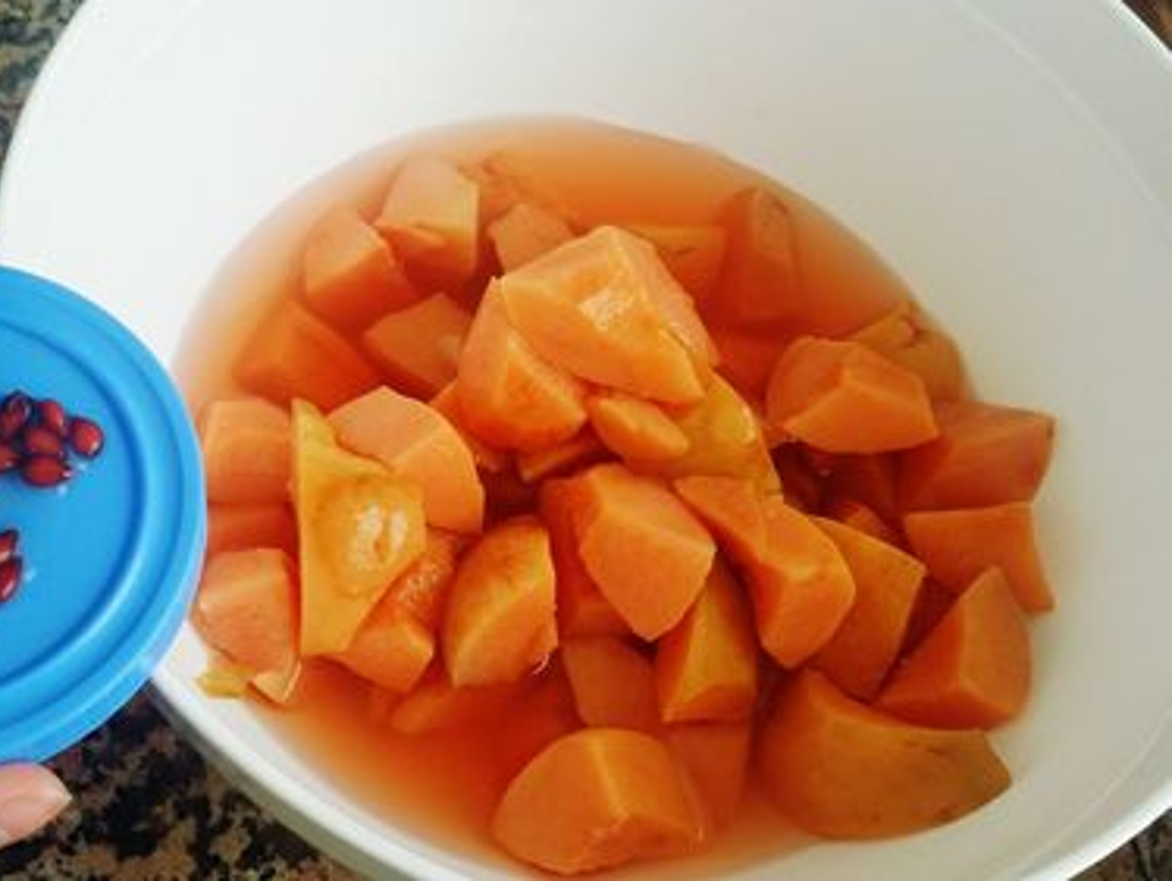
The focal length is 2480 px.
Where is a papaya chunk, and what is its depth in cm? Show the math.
Pixel: (869, 766)
Opposite edges: (759, 741), (1001, 791)
Span in pixels = sqrt((1001 - 759)**2 + (791 - 741)**2) = 247 px
Actual span ~ 5.7 cm
Depth = focal length * actual span / span in pixels = 2480 * 5.7 / 247 = 57.2 cm
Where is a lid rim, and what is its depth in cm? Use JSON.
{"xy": [14, 716], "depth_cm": 48.5}
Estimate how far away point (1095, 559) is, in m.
0.617
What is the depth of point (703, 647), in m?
0.590
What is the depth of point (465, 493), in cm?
60.2
